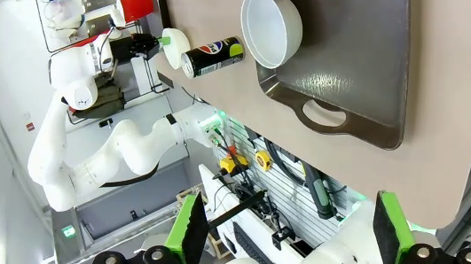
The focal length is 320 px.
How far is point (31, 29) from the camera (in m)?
2.964
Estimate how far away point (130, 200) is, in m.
4.275
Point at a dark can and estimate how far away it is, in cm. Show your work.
Position in the image: (216, 55)
Endpoints: (208, 44), (216, 69)
Span in the image = sqrt((216 - 208)**2 + (69 - 44)**2) = 26 px
Actual span ~ 4.9 cm
Depth = focal length * actual span / span in the image = 320 * 4.9 / 26 = 60.3 cm
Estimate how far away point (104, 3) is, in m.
3.479
